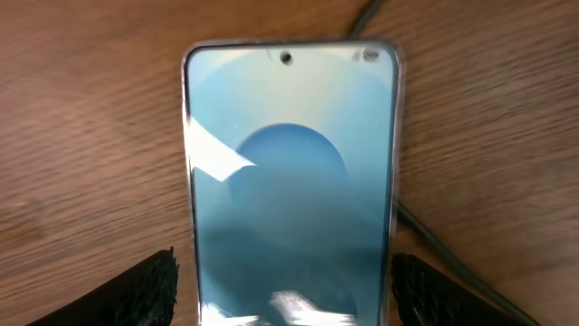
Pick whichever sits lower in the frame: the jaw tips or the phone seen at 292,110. the jaw tips
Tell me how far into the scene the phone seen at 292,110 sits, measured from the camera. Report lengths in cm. 9.1
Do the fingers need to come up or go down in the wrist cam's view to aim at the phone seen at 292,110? up
